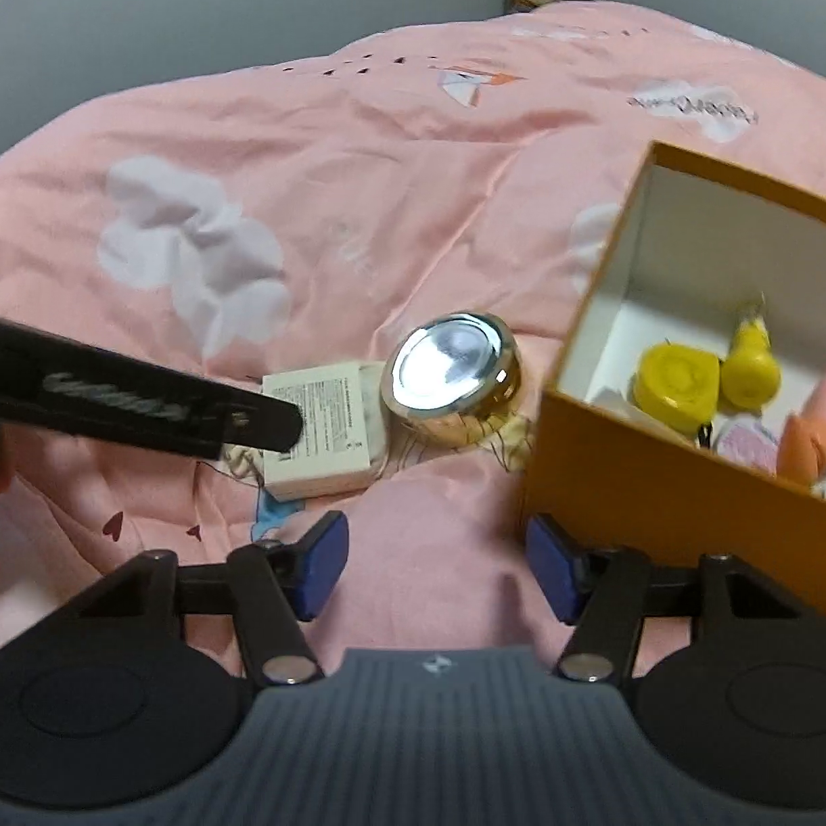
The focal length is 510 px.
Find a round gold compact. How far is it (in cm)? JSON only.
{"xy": [453, 378], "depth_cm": 25.3}
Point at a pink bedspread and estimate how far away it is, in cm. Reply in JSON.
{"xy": [239, 226], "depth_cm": 28.9}
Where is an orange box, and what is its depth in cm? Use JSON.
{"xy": [705, 235], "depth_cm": 28.1}
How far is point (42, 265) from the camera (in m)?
0.213
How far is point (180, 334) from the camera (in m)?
0.264
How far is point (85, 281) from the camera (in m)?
0.228
